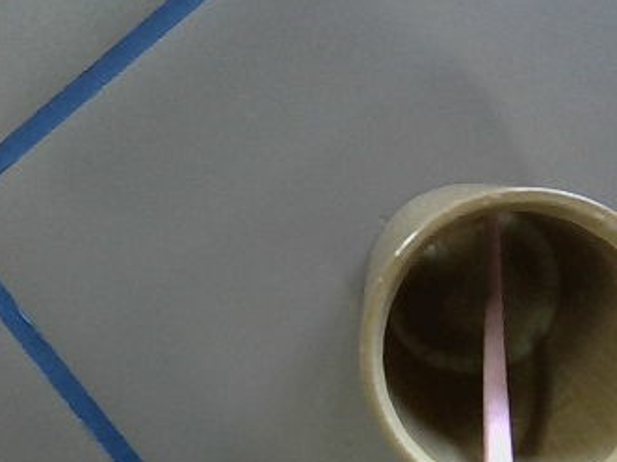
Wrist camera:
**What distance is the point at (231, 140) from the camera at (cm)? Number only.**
35.0

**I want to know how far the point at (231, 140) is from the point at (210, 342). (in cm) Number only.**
8.3

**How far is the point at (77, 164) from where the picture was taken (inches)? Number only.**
14.0

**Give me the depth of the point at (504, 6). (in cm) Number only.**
33.9

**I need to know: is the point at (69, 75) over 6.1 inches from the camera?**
yes

